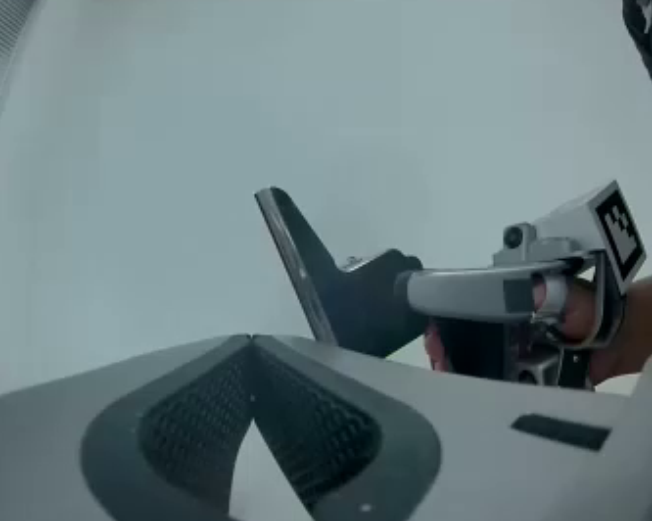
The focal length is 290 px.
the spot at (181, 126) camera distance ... 74.2 centimeters
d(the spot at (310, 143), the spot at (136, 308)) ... 68.7 centimeters
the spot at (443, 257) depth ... 70.5 centimeters
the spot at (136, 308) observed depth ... 76.3 centimeters
